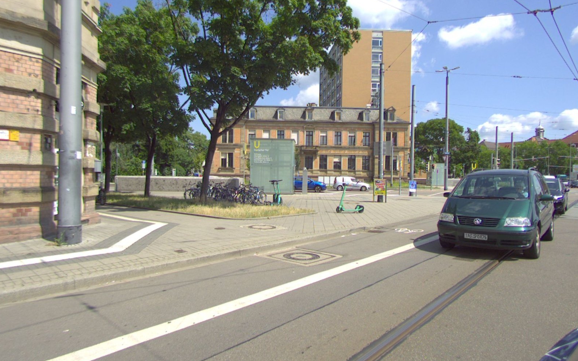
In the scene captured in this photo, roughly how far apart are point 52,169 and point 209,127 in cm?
949

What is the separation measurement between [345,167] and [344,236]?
188 feet

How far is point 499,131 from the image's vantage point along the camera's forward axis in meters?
63.8

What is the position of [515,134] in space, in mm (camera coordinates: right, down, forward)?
(45092, -8834, 75102)

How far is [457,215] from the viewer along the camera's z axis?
322 inches

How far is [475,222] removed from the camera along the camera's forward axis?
23.9ft

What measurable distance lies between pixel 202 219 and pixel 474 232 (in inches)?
289

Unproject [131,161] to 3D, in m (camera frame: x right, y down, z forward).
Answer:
(-26.06, -2.96, 58.18)

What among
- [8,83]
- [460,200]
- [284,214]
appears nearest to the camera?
[8,83]

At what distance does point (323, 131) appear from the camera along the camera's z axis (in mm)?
65831

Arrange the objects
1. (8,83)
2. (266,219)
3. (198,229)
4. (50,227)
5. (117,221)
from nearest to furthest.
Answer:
1. (8,83)
2. (50,227)
3. (198,229)
4. (117,221)
5. (266,219)

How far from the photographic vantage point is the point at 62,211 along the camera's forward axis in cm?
629

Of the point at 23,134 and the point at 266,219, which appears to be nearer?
the point at 23,134

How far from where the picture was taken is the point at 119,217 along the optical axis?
35.6 feet

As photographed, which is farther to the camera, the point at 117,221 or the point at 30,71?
the point at 117,221

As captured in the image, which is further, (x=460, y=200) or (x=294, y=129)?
(x=294, y=129)

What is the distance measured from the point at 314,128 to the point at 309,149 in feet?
13.1

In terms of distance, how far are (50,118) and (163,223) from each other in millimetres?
3627

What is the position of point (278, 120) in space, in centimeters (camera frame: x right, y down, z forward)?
(-184, -1033, 6438)

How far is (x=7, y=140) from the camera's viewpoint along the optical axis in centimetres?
628

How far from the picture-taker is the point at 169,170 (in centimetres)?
6738

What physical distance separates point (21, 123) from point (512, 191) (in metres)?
10.4

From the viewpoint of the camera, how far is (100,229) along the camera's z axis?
25.6ft
